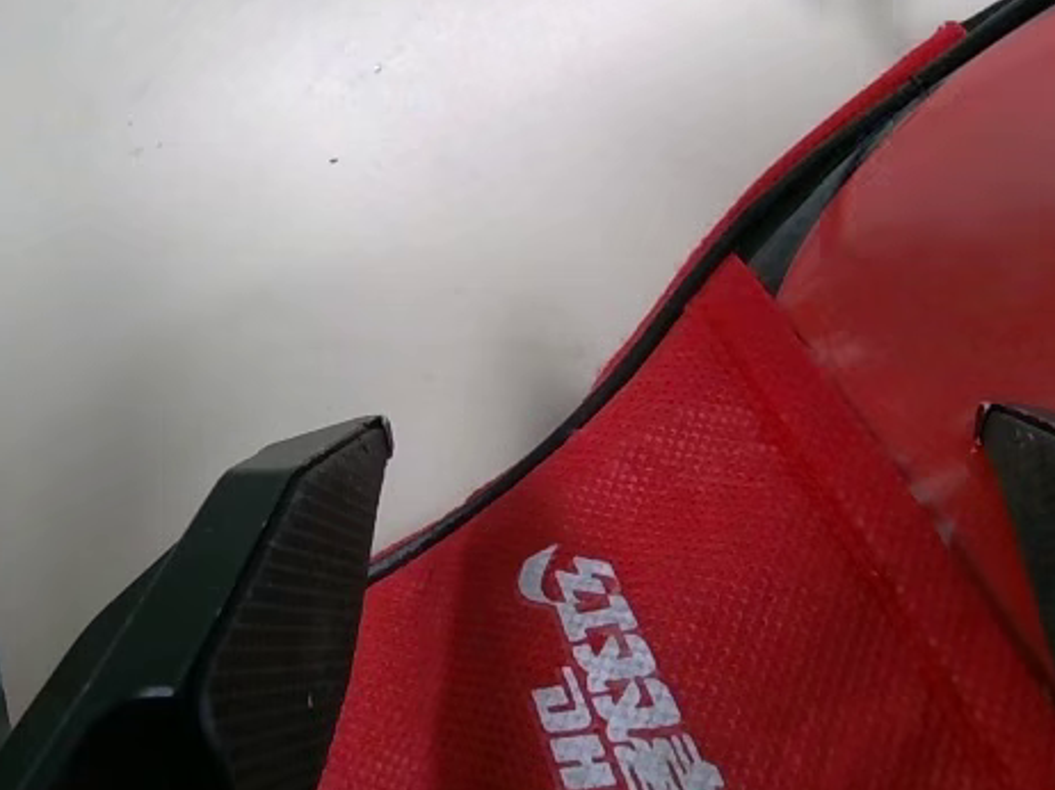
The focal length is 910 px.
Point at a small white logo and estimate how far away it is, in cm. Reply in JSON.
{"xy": [629, 766], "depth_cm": 9.6}
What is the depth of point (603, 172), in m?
0.170
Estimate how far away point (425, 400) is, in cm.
15.8
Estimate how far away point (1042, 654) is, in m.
0.092
